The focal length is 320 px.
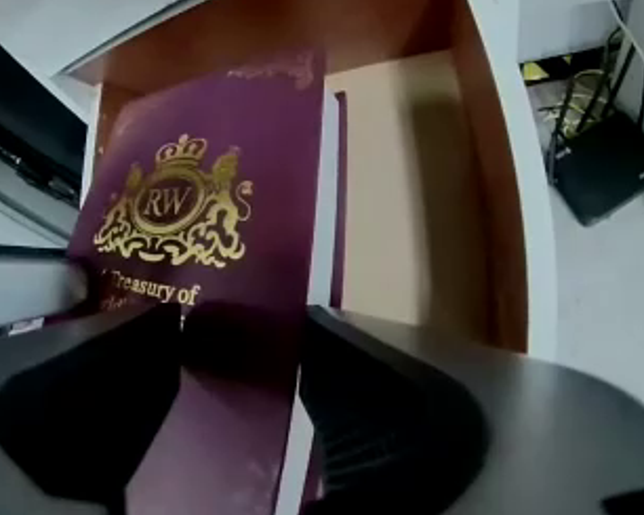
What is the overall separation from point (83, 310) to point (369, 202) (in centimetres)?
18.7

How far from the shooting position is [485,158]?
0.171 m

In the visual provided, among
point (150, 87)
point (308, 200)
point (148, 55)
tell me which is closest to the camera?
point (308, 200)

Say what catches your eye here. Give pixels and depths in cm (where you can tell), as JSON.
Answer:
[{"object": "drawer", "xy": [405, 154], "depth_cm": 21.6}, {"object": "book", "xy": [194, 251], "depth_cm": 11.5}, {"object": "black box", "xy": [605, 162]}]

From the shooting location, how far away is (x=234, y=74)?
11.4 centimetres

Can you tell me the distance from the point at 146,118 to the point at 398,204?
0.169 m

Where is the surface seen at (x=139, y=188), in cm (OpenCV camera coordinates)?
(-8.0, -2.7, 12.4)

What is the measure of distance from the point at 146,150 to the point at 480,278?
213 millimetres

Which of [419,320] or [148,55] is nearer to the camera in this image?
[148,55]

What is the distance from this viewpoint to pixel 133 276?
4.76 inches

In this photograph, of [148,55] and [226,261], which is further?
[148,55]

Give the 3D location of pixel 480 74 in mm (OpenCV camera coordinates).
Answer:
(83, -82, 137)

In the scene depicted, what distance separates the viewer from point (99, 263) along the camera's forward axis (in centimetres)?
12.8

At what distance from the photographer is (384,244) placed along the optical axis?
22.9 cm

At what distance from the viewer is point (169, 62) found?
17.5 centimetres

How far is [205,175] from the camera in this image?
0.382 feet

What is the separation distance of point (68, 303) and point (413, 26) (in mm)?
249

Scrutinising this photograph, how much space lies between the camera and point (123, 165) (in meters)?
0.127
